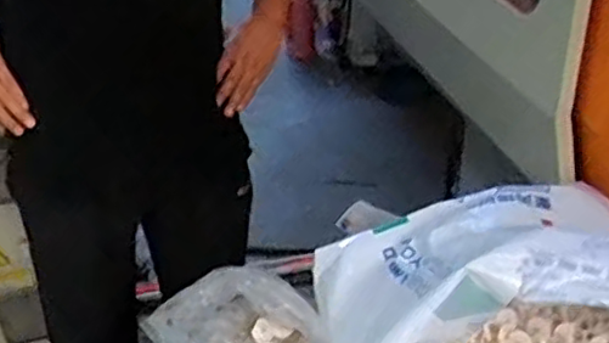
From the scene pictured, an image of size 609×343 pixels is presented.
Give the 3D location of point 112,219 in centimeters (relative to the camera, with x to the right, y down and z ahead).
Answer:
(-36.9, 9.4, 148.2)

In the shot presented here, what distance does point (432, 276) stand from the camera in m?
0.792

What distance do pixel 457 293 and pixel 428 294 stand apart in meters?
0.030

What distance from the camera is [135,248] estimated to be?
4.922 ft

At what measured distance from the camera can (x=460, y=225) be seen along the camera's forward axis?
91.6 cm

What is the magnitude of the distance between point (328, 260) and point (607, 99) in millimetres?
415

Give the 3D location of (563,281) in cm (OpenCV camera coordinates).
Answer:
(26.1, 11.1, 75.9)

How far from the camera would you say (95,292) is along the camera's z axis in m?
1.520

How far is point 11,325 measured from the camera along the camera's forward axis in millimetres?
1658

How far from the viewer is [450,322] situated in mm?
765

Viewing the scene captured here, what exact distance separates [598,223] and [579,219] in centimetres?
2.3

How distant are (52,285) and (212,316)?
0.686 m

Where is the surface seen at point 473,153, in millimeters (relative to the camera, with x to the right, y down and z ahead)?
(401, -40, 1807)

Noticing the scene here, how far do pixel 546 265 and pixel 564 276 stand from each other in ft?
0.068

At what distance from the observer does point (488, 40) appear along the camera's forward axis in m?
1.211

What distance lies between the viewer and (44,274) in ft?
4.885

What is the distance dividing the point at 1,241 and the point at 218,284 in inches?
33.09

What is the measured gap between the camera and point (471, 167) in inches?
73.10
